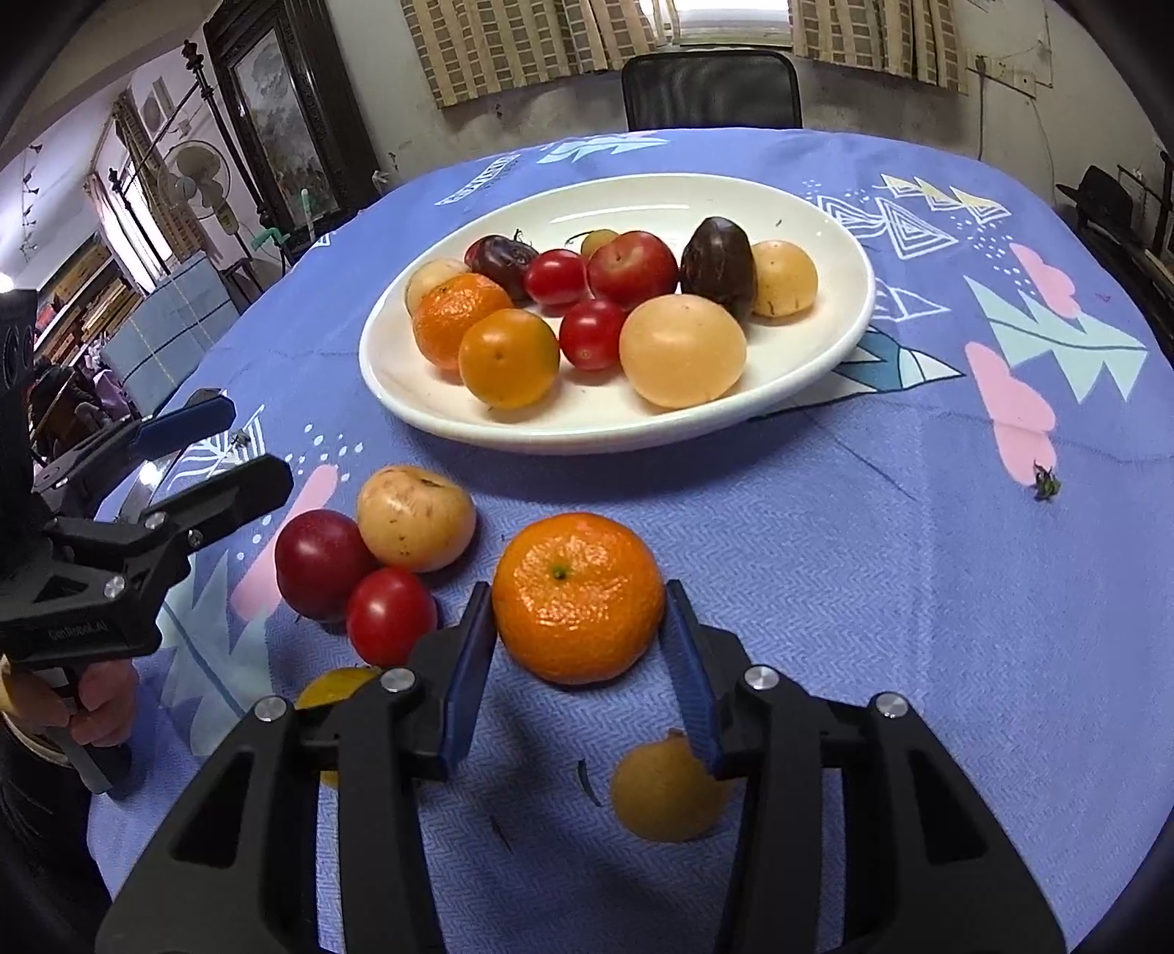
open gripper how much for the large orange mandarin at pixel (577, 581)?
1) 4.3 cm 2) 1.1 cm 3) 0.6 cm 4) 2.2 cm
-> 1
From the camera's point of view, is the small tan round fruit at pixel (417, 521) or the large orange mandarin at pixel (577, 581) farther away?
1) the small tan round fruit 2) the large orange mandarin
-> 1
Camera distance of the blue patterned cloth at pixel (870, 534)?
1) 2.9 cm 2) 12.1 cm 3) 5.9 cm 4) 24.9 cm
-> 2
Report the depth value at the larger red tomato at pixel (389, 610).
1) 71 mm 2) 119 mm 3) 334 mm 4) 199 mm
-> 2
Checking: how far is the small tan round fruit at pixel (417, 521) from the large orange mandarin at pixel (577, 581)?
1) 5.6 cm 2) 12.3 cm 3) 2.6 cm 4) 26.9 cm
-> 1
